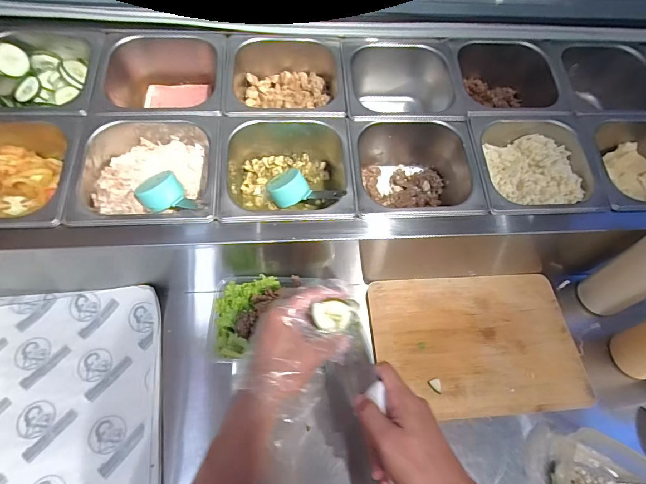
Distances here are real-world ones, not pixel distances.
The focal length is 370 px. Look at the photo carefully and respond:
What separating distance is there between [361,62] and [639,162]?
477 millimetres

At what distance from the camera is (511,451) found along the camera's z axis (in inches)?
18.57

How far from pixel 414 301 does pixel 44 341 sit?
20.54 inches

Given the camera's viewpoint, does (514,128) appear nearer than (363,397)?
No

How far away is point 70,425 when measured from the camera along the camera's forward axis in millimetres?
462

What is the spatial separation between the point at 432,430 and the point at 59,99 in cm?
63.2

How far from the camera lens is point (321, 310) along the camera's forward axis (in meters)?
0.394

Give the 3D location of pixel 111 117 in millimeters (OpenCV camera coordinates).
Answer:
(-283, -168, 506)

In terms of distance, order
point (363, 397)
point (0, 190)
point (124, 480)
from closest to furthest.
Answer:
point (363, 397) < point (124, 480) < point (0, 190)

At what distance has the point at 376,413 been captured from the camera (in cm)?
34.5

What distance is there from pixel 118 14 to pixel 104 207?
383mm

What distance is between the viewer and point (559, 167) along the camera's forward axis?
53.9cm

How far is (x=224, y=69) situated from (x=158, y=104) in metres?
0.139

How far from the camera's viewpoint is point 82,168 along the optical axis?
480 mm

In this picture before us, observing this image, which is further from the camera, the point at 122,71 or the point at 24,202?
the point at 122,71

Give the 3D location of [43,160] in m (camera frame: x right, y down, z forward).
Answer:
(-0.397, -0.116, 0.539)

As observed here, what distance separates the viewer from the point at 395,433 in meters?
0.320

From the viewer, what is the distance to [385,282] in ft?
1.885

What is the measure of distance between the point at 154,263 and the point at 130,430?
0.226 metres

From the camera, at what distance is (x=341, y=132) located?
1.687ft

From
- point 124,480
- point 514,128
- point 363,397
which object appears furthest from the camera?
point 514,128

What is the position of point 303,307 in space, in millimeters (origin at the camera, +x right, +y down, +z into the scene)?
(-19, 67, 375)

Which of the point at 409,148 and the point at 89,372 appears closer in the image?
the point at 89,372
